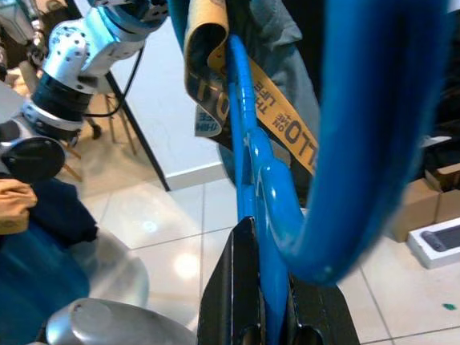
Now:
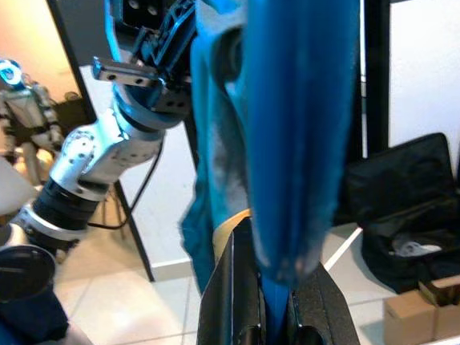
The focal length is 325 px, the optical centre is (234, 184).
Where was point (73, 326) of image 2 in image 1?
[103, 230]
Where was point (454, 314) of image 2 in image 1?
[457, 198]
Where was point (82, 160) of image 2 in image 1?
[78, 57]
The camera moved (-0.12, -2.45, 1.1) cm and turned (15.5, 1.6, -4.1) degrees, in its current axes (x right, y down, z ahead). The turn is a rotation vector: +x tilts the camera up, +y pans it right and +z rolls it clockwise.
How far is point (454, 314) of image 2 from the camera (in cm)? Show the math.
Match in image 1: (457, 198)
Lens distortion: small
Corrected for the turn = (457, 198) rotated by (-15.5, -1.6, 4.1) degrees = (451, 305)
Shift in y = 305 - 314 = -9 px, too small to triangulate
Estimated depth ≈ 92.6 cm
